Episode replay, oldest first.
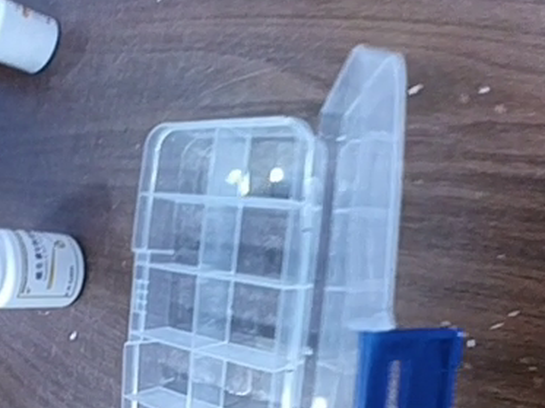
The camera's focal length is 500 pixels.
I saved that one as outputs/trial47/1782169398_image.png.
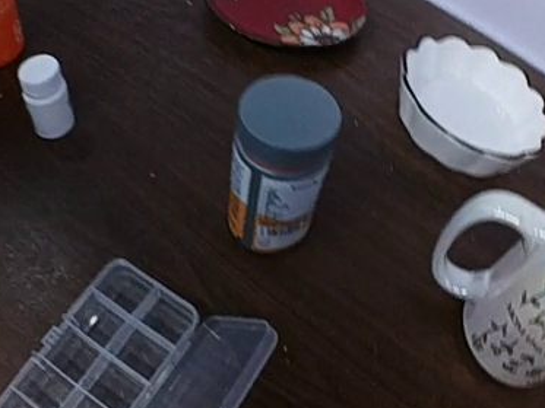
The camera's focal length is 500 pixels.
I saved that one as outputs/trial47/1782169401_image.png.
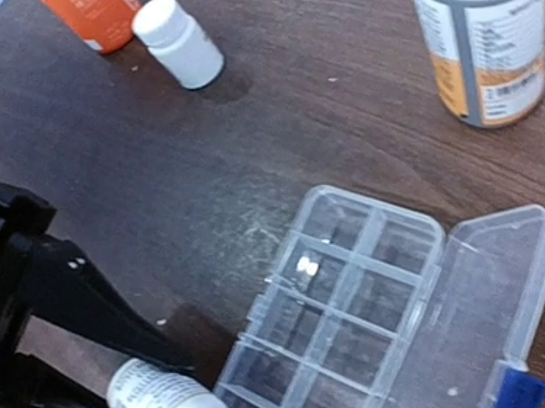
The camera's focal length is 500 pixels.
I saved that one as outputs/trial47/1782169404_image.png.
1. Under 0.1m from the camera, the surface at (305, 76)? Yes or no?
no
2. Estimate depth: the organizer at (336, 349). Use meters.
0.209m
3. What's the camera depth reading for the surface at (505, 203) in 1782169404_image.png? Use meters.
0.205m
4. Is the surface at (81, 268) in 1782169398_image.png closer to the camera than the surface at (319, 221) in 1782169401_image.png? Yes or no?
yes
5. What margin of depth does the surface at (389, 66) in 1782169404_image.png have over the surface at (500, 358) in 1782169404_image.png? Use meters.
0.135m
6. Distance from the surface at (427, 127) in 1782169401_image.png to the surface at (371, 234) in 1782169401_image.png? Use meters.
0.093m
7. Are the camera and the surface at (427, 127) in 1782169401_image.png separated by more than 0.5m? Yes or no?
no
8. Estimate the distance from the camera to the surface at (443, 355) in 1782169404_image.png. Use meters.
0.190m
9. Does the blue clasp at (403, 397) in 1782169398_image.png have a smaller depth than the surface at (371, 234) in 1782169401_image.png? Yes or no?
yes
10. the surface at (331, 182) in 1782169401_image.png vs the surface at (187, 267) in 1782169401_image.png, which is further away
the surface at (331, 182) in 1782169401_image.png
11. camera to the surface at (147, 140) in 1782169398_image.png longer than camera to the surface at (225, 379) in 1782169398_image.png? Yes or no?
yes
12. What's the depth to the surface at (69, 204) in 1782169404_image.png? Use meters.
0.320m
